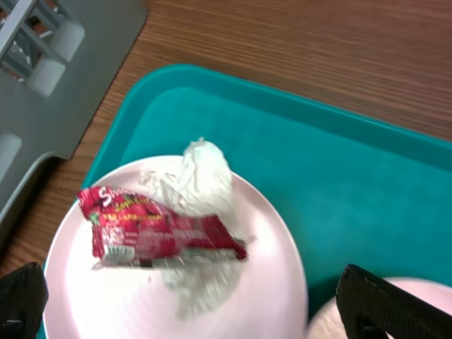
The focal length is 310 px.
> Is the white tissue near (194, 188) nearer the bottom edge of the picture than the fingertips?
No
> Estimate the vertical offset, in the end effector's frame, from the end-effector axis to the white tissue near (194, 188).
Down 3.9 centimeters
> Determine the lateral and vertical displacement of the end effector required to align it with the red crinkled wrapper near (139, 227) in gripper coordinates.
Left 3.4 centimeters, down 4.7 centimeters
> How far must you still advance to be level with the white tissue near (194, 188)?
13.2 centimeters
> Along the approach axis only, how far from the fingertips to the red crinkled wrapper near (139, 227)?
9.3 centimeters
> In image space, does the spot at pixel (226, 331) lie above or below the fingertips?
Below
